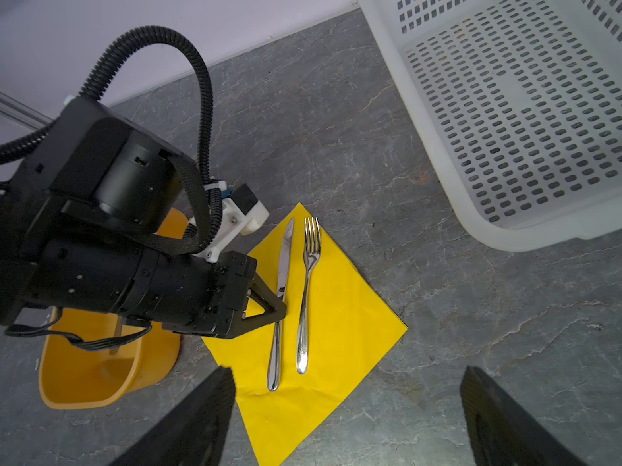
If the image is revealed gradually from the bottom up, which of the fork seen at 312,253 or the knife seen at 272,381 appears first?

The knife

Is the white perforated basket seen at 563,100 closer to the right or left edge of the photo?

Right

